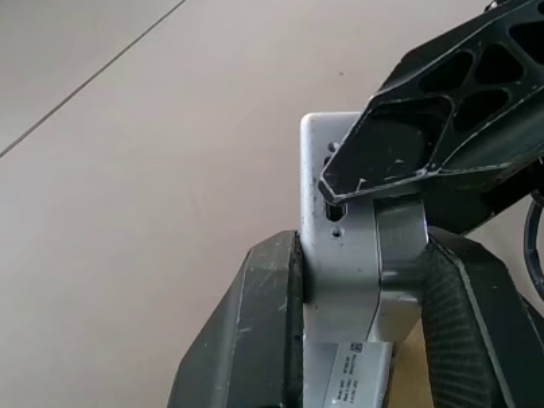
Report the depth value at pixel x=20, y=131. 0.252 m.
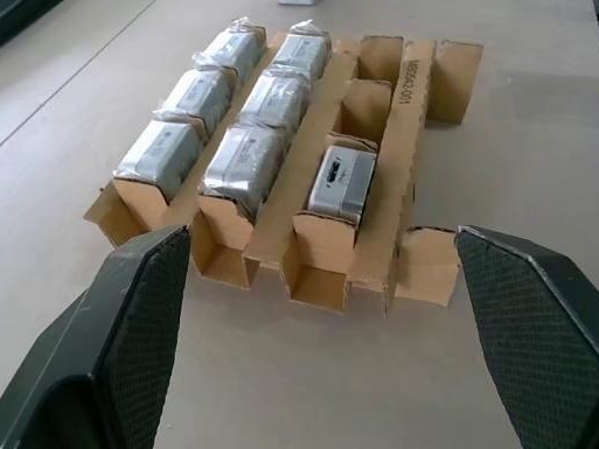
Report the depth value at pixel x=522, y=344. 0.079 m.
